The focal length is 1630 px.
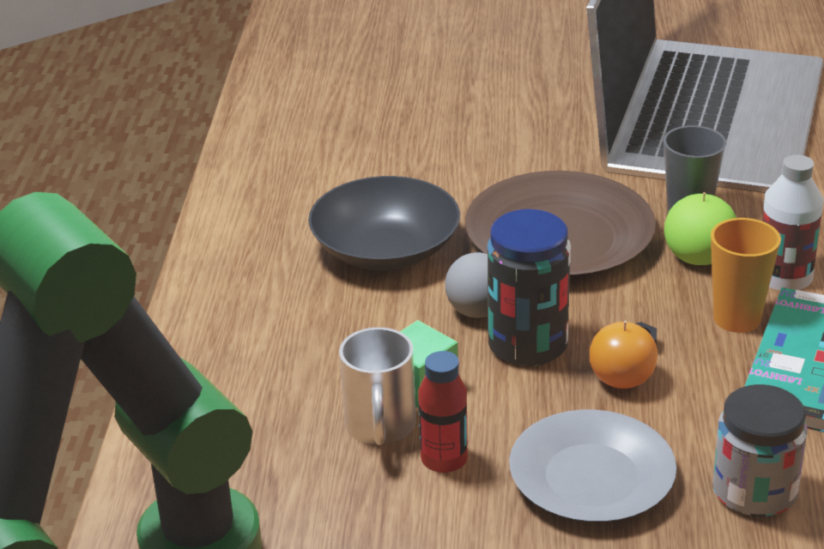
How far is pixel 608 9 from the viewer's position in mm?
1853

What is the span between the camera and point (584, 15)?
2.24 metres

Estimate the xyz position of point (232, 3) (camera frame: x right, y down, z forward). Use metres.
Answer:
(-0.471, -0.712, 4.270)

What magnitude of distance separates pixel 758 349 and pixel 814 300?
0.11 meters

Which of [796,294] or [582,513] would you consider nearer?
[582,513]

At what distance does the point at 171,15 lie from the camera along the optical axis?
421.9 centimetres

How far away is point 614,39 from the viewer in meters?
1.90

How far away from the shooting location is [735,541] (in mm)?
1403

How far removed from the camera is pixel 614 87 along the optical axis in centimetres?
190.3

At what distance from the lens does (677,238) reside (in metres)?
1.71

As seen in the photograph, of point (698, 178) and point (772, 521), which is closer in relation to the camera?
point (772, 521)

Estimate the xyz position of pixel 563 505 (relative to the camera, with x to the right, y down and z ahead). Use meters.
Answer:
(0.133, 0.203, 1.430)

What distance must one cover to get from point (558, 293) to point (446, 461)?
205 mm

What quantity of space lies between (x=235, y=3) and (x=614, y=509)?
305.8 centimetres

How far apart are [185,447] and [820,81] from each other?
111.0cm

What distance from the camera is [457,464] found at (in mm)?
1485

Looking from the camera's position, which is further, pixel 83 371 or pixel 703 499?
pixel 83 371
